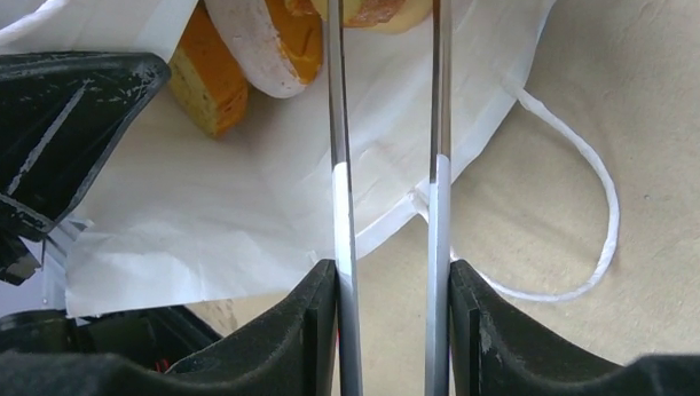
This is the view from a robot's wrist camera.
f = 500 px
Input: Quick one: depth of the point at <203, 183>?
Output: 0.299 meters
Input: Guess how far the point at <69, 243> is from the lens.
Output: 0.220 meters
Input: Give me the range from the camera to the point at <87, 88>.
Output: 0.195 meters
Input: In terms of depth, which comes first from the camera: the point at <309, 160> or the point at <54, 213>?
Output: the point at <54, 213>
Input: How far is the point at <669, 345> from me, looking through this camera?
Output: 0.207 meters
